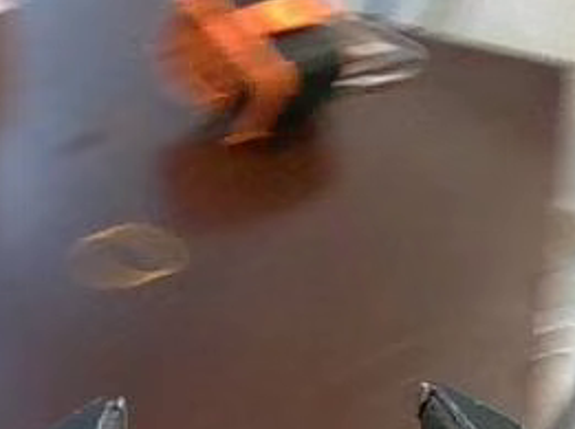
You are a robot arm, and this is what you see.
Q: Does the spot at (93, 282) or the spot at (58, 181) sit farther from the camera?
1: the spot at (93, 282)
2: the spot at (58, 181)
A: 2: the spot at (58, 181)
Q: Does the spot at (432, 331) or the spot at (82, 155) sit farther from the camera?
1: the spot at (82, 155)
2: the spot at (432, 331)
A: 1: the spot at (82, 155)
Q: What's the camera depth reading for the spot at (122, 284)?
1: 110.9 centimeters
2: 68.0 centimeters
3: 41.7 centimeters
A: 3: 41.7 centimeters
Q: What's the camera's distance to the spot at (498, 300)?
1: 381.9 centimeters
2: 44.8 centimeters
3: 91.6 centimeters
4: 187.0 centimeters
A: 2: 44.8 centimeters
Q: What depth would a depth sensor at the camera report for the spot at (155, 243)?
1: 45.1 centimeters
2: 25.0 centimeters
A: 1: 45.1 centimeters
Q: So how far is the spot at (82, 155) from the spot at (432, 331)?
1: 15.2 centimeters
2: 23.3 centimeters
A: 2: 23.3 centimeters
